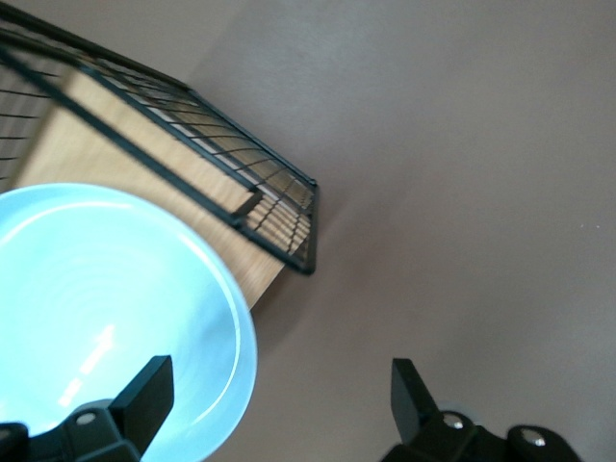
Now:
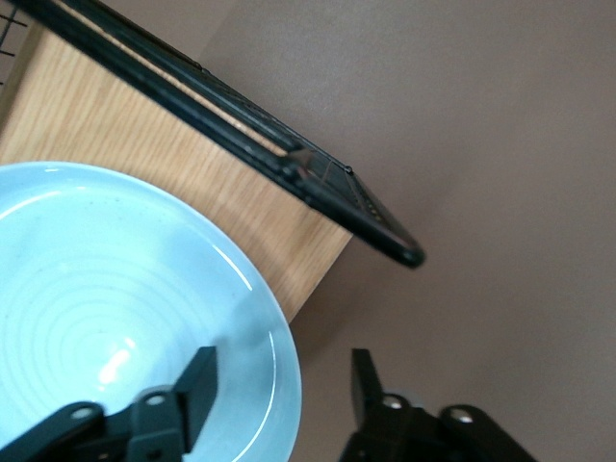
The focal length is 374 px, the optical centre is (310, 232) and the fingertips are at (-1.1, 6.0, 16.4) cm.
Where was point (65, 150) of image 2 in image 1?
[84, 170]
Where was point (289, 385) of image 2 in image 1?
[247, 359]
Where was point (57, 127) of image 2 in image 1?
[78, 153]
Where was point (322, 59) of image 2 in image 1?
[294, 87]
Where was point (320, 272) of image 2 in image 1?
[275, 271]
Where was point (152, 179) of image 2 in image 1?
[149, 195]
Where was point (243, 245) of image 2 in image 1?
[218, 248]
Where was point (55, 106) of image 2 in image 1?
[77, 137]
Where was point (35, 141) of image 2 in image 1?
[59, 162]
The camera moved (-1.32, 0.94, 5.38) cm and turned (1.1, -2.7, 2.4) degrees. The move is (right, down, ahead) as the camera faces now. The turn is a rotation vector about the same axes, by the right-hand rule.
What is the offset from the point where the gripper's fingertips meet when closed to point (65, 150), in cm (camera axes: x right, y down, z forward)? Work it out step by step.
Match in image 1: (84, 170)
Lens distortion: small
Corrected for the turn = (84, 170) rotated by (-1.1, 2.7, -2.4) degrees = (106, 188)
Disparity in x = 106 - 65 = 41 px
Pixels from centre = 106 - 310 = -204 px
Depth = (focal length * move right - pixels from centre * move ahead) / disparity = (374 * (-1.32) - (-204) * 5.38) / 41 = (-493.68 - (-1097.52)) / 41 = 603.84 / 41 = 14.7 cm
Right of the camera = (x - centre x) * depth / focal length = (65 - 310) * 14.7 / 374 = -9.6 cm
Down from the camera = (y - centre y) * depth / focal length = (150 - 232) * 14.7 / 374 = -3.2 cm
Offset = (right, down, depth) - fingertips = (-9.6, -3.2, 14.7) - (-1.1, 6.0, 16.4) = (-8.5, -9.2, -1.7) cm
If I closed now, would that point be between the fingertips? no
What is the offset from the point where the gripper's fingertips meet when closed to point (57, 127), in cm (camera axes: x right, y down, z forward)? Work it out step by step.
Match in image 1: (78, 153)
Lens distortion: small
Corrected for the turn = (78, 153) rotated by (-1.1, 2.7, -2.4) degrees = (100, 172)
Disparity in y = 172 - 127 = 45 px
Pixels from centre = 172 - 232 = -60 px
Depth = (focal length * move down - pixels from centre * move ahead) / disparity = (374 * 0.94 - (-60) * 5.38) / 45 = (351.56 - (-322.8)) / 45 = 674.36 / 45 = 15.0 cm
Right of the camera ≈ -10.3 cm
Down from the camera ≈ -4.3 cm
Offset = (right, down, depth) - fingertips = (-10.3, -4.3, 15.0) - (-1.1, 6.0, 16.4) = (-9.2, -10.3, -1.4) cm
If I closed now, would that point be between the fingertips? no
